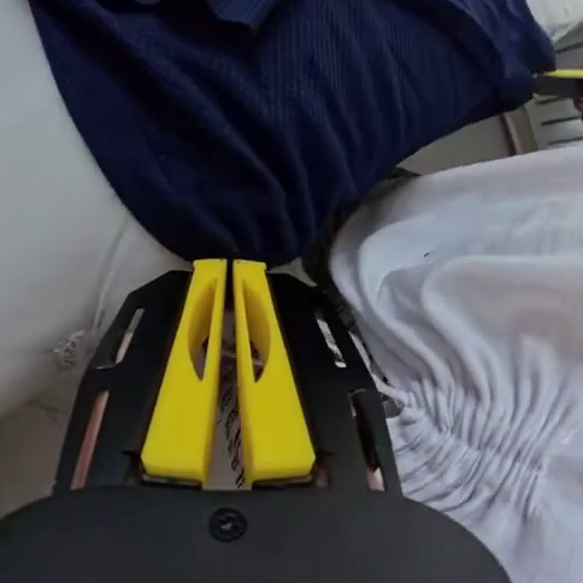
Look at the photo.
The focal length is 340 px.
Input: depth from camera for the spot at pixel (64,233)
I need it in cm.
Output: 16.4 cm
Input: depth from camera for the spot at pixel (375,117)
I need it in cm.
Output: 25.7 cm
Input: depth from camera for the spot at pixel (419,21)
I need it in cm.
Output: 25.2 cm
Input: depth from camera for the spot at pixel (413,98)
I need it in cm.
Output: 27.4 cm
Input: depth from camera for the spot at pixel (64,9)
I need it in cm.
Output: 13.2 cm
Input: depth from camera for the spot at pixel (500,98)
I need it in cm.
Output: 38.3 cm
